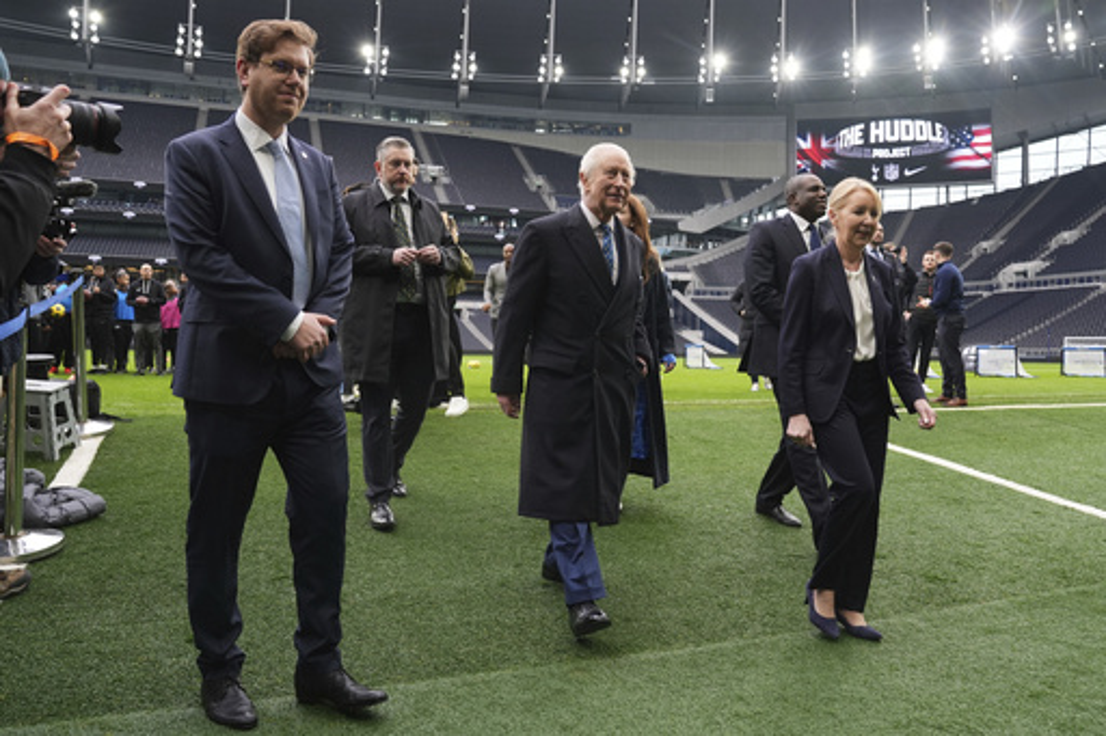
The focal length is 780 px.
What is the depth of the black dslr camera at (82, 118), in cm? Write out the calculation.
Edge pixels: (19, 104), (122, 127)
Actual span ≈ 26.6 cm
Apparent span = √((122 − 19)² + (127 − 104)²) = 106 px
Distance from the camera = focal length × actual span ÷ apparent span = 780 × 26.6 ÷ 106 = 195.7 cm
